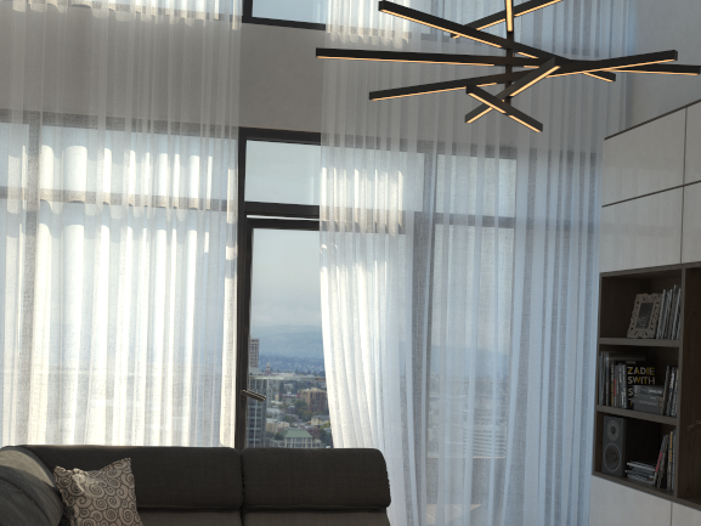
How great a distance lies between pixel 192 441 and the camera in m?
6.13

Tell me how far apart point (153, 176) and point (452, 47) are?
1933mm

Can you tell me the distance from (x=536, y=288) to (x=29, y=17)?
3326 mm

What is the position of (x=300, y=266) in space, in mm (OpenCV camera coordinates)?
(-310, 25, 6755)

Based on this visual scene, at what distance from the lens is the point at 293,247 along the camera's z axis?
6.76 meters

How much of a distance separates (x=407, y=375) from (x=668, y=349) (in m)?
1.51

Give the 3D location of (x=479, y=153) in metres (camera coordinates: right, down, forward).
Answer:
(0.78, -0.66, 6.56)

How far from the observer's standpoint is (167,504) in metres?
4.46

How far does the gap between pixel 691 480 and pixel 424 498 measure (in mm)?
1685

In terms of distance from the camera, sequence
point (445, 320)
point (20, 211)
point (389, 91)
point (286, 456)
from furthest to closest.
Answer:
point (445, 320) > point (20, 211) > point (286, 456) > point (389, 91)

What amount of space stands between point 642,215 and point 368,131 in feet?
5.49

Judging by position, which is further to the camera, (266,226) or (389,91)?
(266,226)

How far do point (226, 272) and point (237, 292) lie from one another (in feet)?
0.88

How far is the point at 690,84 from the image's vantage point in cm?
607

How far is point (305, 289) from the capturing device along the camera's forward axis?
675 cm

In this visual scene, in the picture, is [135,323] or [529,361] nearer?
[135,323]

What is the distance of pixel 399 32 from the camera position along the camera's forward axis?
21.2 feet

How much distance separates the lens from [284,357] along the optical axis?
6.72 m

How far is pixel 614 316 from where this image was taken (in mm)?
6304

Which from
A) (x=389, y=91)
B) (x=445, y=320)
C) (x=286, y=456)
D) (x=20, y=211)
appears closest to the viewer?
(x=389, y=91)

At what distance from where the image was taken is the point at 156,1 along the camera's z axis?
20.5ft

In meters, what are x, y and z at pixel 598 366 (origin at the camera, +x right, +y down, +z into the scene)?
(1.46, 0.61, 6.27)
